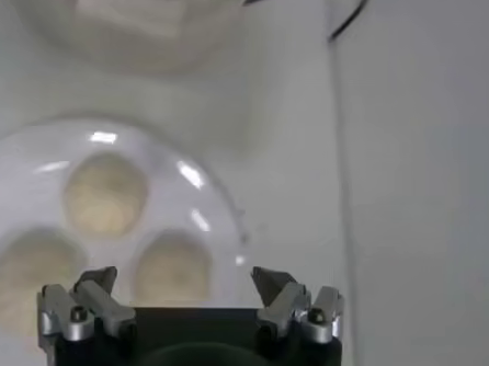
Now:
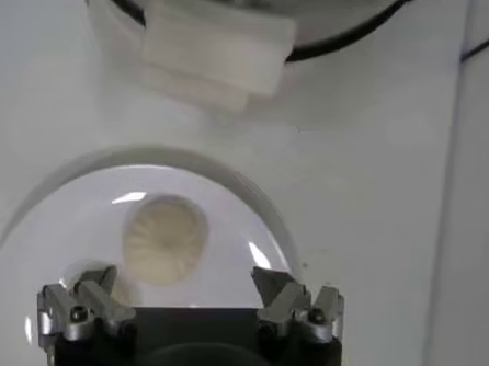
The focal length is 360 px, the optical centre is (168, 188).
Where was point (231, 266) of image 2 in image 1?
[175, 220]
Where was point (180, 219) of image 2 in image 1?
[119, 175]
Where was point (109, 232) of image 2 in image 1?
[48, 193]
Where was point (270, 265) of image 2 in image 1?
[208, 210]
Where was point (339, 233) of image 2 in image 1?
[264, 181]
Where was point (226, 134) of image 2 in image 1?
[154, 98]
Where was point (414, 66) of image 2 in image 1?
[303, 42]
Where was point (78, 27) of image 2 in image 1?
out of view
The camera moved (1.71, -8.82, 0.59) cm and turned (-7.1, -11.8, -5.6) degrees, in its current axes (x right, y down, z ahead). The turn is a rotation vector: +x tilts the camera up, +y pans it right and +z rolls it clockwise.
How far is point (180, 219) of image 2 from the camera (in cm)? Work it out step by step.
In image 1: (119, 175)
Lens distortion: small
Corrected for the turn = (119, 175) rotated by (7.1, 11.8, 5.6) degrees = (197, 129)
Parallax in y = 129 - 219 = -90 px
Pixels from centre = 129 - 188 = -59 px
Depth = (focal length × move down - pixels from centre × move ahead) / parallax = (360 × (-8.82) - (-59) × 0.59) / (-90) = (-3175.2 - (-34.81)) / (-90) = -3140.39 / (-90) = 34.9 cm
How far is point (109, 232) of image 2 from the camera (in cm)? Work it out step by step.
In image 1: (48, 193)
Lens distortion: small
Corrected for the turn = (48, 193) rotated by (7.1, 11.8, 5.6) degrees = (128, 141)
Parallax in y = 141 - 232 = -91 px
Pixels from centre = 141 - 188 = -47 px
Depth = (focal length × move down - pixels from centre × move ahead) / parallax = (360 × (-8.82) - (-47) × 0.59) / (-91) = (-3175.2 - (-27.73)) / (-91) = -3147.47 / (-91) = 34.6 cm
